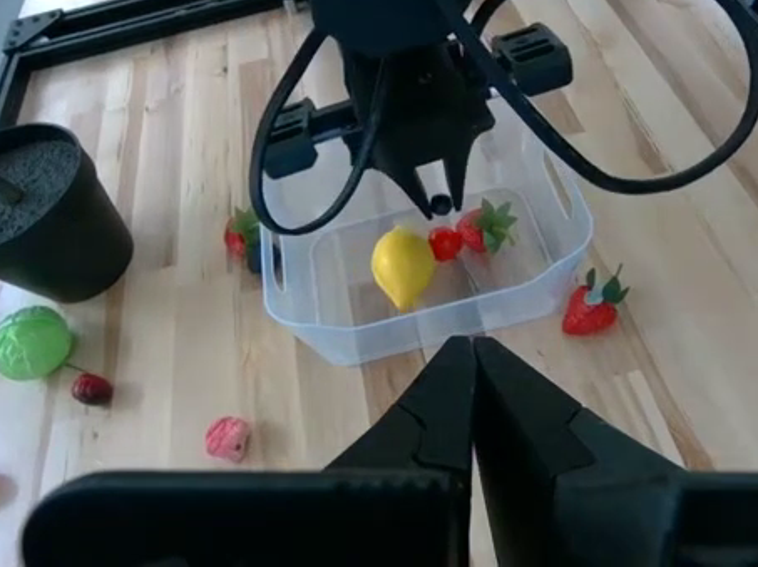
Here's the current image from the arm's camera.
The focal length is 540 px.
Switching this landscape shot to portrait by rotating it 90 degrees to the left, is the lemon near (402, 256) above or below the strawberry near (591, 305)?
Below.

Which way should a wrist camera swing, right or left, to re-center its view from the strawberry near (591, 305) to the lemon?
Left.

